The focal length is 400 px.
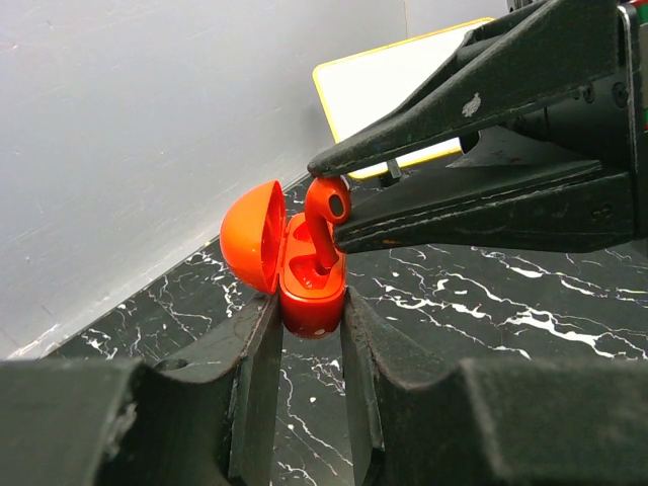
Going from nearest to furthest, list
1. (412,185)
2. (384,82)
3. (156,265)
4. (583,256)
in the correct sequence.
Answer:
1. (412,185)
2. (583,256)
3. (156,265)
4. (384,82)

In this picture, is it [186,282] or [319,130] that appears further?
[319,130]

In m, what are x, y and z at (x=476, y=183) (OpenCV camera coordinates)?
(0.046, -0.018, 0.113)

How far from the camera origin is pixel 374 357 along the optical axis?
80mm

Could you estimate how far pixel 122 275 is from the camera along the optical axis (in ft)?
1.66

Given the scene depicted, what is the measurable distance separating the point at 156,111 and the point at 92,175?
0.359 feet

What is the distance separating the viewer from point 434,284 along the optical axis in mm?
384

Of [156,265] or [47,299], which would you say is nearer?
[47,299]

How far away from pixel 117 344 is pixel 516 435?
466 mm

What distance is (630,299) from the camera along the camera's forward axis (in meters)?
0.32

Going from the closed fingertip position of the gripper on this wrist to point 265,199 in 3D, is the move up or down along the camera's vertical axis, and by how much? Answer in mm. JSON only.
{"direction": "up", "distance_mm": 33}

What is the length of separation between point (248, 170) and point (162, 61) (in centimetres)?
18.6

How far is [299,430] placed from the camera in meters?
0.30

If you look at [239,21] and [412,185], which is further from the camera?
[239,21]

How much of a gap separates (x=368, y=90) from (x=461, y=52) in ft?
1.52

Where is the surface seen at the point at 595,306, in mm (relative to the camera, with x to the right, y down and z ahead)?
(228, 49, 320)

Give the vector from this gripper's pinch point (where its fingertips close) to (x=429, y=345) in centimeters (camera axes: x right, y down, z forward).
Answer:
(9.6, 6.4, 18.0)

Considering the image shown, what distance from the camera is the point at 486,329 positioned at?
32.8 centimetres

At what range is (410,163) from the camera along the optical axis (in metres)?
0.53

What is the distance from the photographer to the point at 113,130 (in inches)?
18.16

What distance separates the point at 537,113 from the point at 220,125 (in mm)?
478

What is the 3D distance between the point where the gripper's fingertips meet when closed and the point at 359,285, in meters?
0.26

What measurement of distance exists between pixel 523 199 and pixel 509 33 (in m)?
0.04

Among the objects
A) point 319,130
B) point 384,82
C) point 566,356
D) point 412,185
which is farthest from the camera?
point 319,130

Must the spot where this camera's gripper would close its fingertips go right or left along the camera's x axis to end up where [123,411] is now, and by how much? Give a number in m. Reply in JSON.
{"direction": "left", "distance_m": 0.016}

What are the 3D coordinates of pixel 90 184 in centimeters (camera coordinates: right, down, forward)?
(-26.3, -7.1, 45.9)

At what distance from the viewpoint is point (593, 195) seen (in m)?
0.10
